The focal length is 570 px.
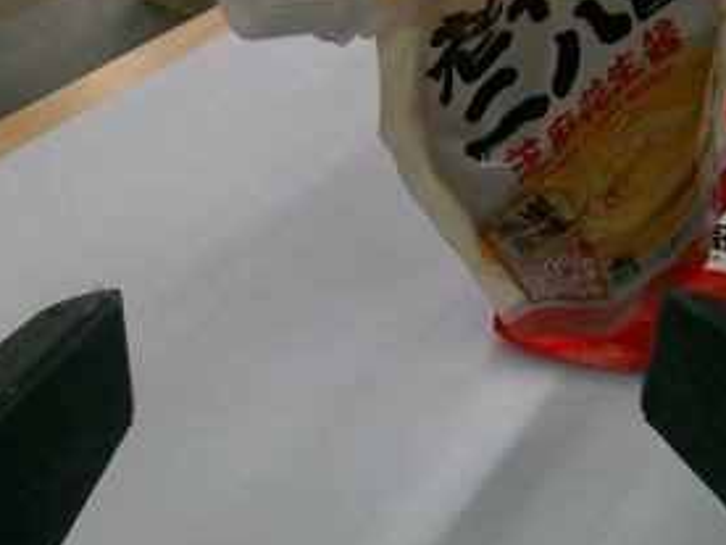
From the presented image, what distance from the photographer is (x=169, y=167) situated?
36.1 cm

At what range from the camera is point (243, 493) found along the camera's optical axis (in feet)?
0.730

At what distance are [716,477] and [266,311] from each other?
8.64 inches

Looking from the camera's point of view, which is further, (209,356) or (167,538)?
(209,356)

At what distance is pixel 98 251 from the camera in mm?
315

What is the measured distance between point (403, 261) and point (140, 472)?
0.158 meters

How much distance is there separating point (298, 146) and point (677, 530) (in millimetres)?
280

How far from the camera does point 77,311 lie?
0.082 metres

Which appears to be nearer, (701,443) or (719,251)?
(701,443)

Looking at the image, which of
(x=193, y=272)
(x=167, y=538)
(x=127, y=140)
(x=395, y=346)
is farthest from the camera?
(x=127, y=140)

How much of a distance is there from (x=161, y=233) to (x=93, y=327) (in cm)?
25.5

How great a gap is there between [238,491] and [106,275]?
148mm

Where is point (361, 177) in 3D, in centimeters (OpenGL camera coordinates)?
(-0.1, 5.6, -34.2)

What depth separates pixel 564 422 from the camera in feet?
0.774

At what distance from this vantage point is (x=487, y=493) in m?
0.219

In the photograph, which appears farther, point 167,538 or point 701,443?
point 167,538

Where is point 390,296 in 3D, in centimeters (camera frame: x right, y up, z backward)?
(1.3, -1.2, -28.3)

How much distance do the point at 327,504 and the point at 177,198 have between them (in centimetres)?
20.7

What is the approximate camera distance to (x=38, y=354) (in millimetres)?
70

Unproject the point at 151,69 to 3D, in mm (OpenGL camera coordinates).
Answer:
(-181, 173, -476)

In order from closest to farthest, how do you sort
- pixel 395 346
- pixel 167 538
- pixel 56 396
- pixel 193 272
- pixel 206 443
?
pixel 56 396, pixel 167 538, pixel 206 443, pixel 395 346, pixel 193 272

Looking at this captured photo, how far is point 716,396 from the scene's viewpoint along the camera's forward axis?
0.274ft

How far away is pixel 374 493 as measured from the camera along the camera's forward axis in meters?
0.220
